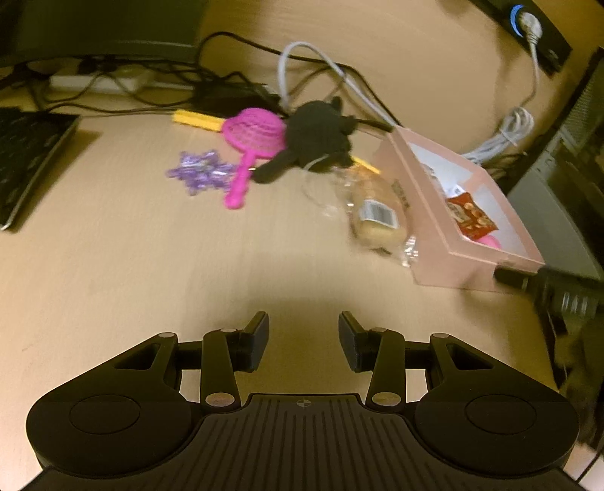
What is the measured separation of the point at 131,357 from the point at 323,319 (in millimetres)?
147

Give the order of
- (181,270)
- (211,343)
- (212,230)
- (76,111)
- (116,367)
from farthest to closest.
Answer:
(76,111) > (212,230) > (181,270) > (211,343) > (116,367)

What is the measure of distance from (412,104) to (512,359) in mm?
394

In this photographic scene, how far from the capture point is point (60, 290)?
5.52 inches

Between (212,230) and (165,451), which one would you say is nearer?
(165,451)

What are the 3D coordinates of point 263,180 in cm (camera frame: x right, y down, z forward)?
(-3.7, -6.8, 27.0)

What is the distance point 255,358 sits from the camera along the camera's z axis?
103 mm

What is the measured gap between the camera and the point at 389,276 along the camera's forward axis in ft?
0.827

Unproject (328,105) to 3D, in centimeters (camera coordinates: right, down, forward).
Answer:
(2.9, -16.0, 28.3)

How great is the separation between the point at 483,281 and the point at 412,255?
0.100m

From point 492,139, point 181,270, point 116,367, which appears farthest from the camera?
point 492,139

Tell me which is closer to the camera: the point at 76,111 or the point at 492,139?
the point at 76,111

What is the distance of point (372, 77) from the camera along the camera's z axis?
1.186 feet

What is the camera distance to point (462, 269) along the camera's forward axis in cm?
24.4

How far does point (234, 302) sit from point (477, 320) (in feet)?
0.815

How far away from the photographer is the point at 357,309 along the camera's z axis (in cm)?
21.8

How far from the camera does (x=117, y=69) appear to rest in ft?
0.949

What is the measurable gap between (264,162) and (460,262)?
223 mm

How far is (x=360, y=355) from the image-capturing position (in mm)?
100

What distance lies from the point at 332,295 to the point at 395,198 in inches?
4.76

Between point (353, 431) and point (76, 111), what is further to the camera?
point (76, 111)

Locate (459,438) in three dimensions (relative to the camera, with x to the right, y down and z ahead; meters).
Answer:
(0.034, 0.040, 0.044)

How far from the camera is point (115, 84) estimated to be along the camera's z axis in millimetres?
283
